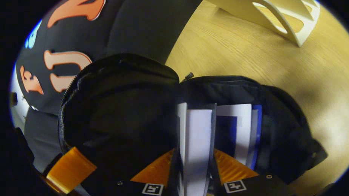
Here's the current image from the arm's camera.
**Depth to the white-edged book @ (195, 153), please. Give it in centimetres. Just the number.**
10.8

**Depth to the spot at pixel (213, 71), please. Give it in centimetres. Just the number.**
29.7

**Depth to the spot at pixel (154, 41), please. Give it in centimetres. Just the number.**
50.4

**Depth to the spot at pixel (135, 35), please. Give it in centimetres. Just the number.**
43.6

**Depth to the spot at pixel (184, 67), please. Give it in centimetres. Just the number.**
44.5

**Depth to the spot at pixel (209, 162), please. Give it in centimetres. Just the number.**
10.5

